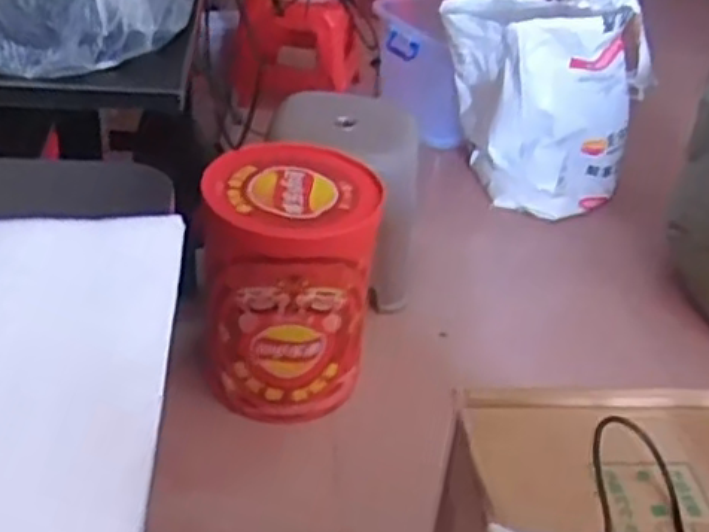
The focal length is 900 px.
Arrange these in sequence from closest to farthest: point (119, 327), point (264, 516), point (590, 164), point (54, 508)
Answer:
point (54, 508), point (119, 327), point (264, 516), point (590, 164)

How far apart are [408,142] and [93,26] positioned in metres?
1.32

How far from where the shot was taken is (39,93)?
613 millimetres

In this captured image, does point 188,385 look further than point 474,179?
No

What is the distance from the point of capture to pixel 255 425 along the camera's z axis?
1411mm

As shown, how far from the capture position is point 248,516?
130.8cm

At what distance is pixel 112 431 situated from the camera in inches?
13.83

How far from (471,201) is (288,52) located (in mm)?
943

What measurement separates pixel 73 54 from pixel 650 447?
1.800 ft

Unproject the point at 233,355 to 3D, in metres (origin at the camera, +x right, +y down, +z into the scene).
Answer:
(-0.184, 0.135, 1.370)

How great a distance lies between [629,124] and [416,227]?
0.55 meters

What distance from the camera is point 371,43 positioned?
241.4cm

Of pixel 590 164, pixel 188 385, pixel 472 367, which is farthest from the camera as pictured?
pixel 590 164

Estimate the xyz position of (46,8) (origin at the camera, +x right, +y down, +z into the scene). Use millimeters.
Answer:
(-200, -168, 582)

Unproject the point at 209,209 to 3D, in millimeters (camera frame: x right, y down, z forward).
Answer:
(-206, -81, 1277)

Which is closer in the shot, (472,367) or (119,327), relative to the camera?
(119,327)

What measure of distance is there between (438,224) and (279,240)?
75.7 cm

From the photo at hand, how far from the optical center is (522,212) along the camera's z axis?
6.766 feet

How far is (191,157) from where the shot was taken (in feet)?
4.96

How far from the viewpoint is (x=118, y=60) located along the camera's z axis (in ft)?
2.06

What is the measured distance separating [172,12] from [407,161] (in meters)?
1.24

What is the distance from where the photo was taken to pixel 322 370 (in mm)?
1396

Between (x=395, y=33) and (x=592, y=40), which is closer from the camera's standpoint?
(x=592, y=40)
